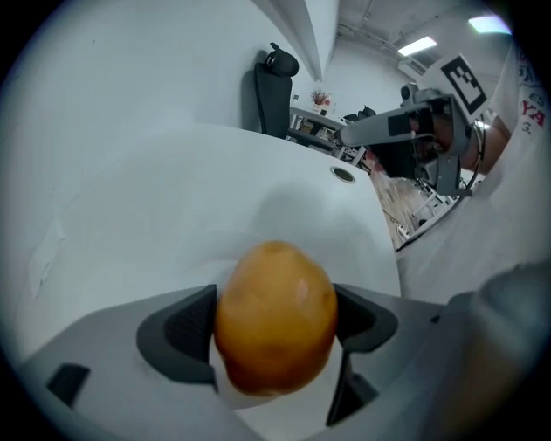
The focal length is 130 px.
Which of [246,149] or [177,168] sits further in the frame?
[246,149]

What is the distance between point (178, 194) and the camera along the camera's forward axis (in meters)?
0.154

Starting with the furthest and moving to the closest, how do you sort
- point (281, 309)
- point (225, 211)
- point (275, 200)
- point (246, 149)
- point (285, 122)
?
point (285, 122)
point (246, 149)
point (275, 200)
point (225, 211)
point (281, 309)

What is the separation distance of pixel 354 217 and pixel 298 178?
118mm

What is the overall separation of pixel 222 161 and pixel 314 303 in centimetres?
24.8

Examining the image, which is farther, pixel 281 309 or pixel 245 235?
pixel 245 235

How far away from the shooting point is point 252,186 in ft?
0.627

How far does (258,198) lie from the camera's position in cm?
17.8

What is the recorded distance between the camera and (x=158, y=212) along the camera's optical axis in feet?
0.430

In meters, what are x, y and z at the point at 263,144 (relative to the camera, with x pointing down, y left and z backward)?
(-0.184, 0.030, -0.293)

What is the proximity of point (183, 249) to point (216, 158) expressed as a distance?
18.0 cm

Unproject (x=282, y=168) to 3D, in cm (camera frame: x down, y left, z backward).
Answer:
(-9.7, -1.3, -23.9)

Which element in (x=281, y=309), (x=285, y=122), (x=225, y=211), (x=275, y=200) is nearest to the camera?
(x=281, y=309)

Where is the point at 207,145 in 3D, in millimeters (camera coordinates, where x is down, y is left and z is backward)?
(-165, 149, -248)

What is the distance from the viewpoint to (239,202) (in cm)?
16.7

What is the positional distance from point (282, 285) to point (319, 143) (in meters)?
0.618

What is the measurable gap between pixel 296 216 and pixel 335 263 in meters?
0.076

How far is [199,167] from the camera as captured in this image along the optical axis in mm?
197

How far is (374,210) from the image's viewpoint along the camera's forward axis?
0.223 meters

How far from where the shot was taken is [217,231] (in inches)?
5.33

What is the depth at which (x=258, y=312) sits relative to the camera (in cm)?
6.0

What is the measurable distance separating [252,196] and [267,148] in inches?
6.53

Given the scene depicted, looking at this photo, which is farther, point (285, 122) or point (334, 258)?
point (285, 122)
